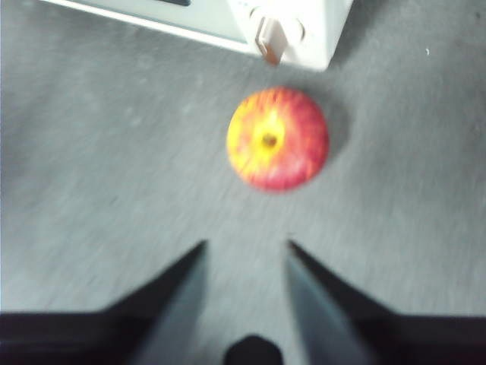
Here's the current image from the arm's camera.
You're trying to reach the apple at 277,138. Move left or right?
Right
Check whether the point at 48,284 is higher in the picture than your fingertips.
No
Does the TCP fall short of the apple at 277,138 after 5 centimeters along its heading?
Yes
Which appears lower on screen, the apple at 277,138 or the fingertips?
The fingertips
